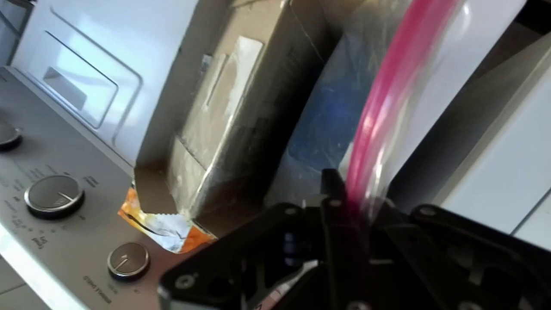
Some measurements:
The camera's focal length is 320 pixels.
Depth of the spot at pixel (123, 29) from the viewer, in cm? No need to be exact. Don't use digits. Fifty-six centimetres.
Which is nearest the camera out of the spot at pixel (137, 82) and the spot at pixel (474, 28)? The spot at pixel (474, 28).
How far does the spot at pixel (469, 35) lie from the point of view of this shot, in cm? No need to be exact. Don't use digits. Thirty-eight centimetres.
Quick one: depth of the spot at pixel (58, 196), in cm? No need to be exact. Don't use digits. Forty-five centimetres.
Tell me the distance from the camera to the spot at pixel (12, 60). Use cm. No need to be exact. Don't use digits. Sixty-four centimetres.
How far does the spot at pixel (433, 207) lie from the point of view of this shot, in cm? No need to be exact. Don't use digits. Twelve centimetres.
